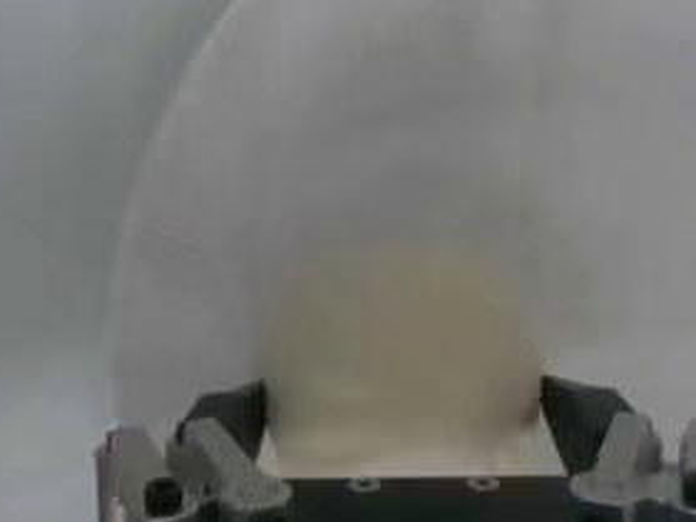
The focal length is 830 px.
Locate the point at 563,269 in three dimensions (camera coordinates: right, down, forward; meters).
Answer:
(0.064, 0.002, 0.245)

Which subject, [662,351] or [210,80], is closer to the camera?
[210,80]

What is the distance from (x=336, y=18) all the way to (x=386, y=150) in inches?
1.53

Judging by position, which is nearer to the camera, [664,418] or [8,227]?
[8,227]

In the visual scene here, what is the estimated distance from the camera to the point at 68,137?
223 mm

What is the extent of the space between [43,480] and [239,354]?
6.4 centimetres

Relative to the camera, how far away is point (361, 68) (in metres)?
0.22

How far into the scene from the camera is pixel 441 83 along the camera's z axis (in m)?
0.23

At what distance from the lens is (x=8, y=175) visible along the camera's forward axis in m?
0.22

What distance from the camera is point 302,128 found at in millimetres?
225

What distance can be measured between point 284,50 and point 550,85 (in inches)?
3.07

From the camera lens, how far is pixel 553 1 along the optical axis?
0.747 feet

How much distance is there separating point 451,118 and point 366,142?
26 millimetres

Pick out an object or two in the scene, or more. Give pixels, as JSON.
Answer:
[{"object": "bun", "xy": [393, 341]}]

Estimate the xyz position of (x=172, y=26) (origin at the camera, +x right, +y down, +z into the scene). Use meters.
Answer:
(-0.048, -0.065, 0.224)

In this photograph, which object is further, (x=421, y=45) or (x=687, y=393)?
(x=687, y=393)

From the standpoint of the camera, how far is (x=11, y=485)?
0.758 ft

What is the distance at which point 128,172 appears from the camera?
226 mm
